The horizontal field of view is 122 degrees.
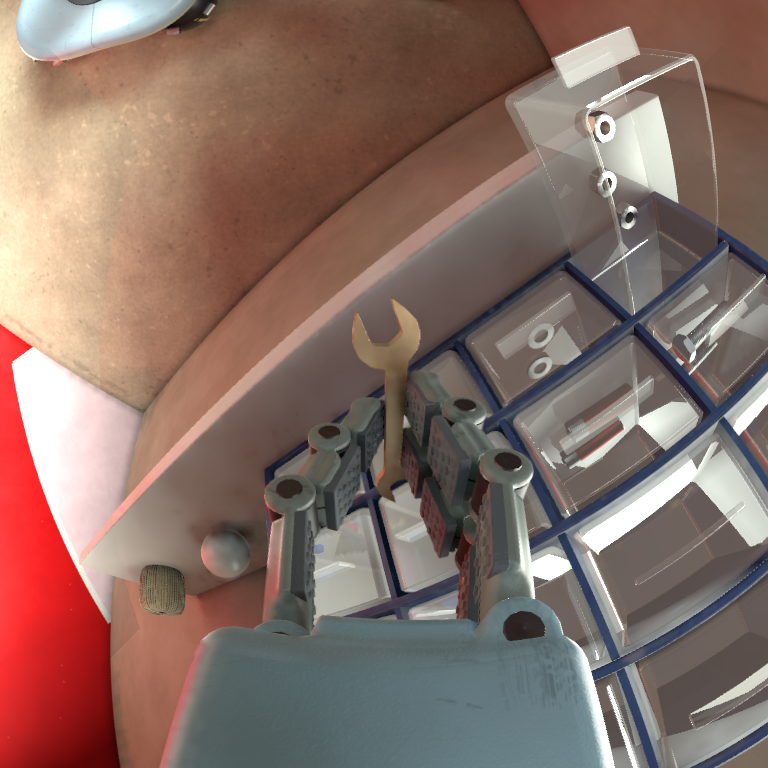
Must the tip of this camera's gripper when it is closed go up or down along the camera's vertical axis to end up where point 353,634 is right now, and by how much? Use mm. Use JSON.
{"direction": "down", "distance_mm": 24}

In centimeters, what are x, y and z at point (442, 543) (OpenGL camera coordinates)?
(1.9, -5.2, -10.8)

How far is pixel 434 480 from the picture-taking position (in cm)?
12.3

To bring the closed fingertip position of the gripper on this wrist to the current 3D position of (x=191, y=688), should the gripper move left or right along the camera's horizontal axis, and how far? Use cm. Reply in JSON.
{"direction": "left", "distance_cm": 3.2}

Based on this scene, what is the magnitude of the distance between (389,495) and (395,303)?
9.0 centimetres

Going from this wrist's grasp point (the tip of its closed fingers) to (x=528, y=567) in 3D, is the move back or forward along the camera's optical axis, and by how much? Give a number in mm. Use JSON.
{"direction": "back", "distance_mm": 79}

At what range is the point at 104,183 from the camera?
2.486 ft

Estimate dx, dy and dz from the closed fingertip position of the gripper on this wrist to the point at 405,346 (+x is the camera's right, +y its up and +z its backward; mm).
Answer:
(4, 31, 14)

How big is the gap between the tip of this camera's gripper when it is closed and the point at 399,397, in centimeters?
1.3

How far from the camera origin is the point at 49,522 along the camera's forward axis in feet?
2.561

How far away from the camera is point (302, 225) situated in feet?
3.493

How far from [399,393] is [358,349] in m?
0.025

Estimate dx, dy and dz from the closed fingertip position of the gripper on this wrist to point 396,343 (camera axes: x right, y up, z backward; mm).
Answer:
(1, 32, 15)

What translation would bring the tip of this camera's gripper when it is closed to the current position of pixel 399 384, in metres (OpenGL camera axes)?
(0.002, 0.017, 0.007)

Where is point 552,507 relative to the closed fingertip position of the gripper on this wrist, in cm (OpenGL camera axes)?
(7.8, -4.2, -1.0)

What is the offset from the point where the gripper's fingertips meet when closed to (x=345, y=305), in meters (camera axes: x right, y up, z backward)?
(-0.027, 0.065, -0.070)

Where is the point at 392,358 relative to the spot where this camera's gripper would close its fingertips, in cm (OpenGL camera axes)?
(-0.1, 2.7, 1.2)

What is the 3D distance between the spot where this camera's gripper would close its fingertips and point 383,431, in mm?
7

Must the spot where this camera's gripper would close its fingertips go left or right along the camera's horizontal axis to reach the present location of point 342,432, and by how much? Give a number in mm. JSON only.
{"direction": "left", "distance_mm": 18}
